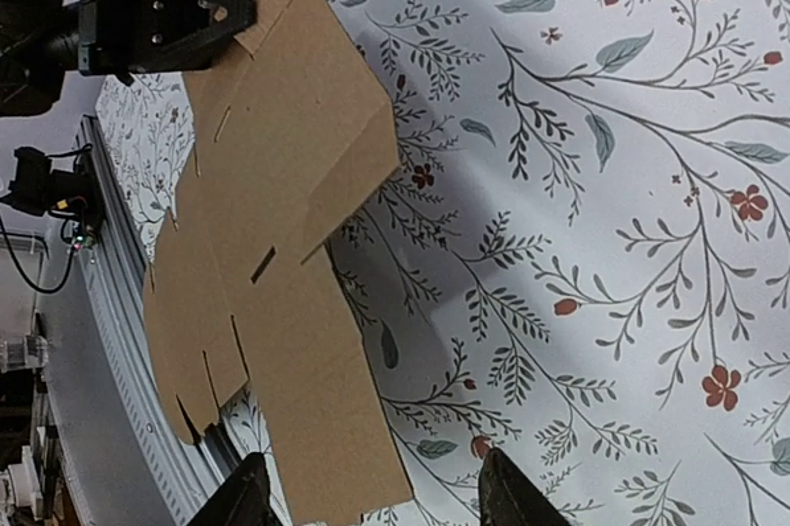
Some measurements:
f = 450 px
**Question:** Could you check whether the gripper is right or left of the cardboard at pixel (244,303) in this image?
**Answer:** right

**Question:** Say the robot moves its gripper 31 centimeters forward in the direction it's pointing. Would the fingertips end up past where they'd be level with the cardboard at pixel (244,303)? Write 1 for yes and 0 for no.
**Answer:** 1

